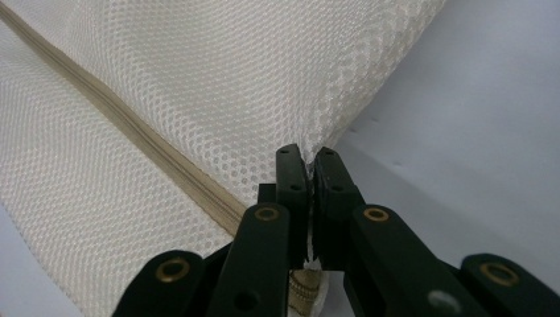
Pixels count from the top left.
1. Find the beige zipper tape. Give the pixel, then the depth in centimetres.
(151, 152), 16.1 centimeters
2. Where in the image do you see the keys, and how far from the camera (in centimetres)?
Not in the image
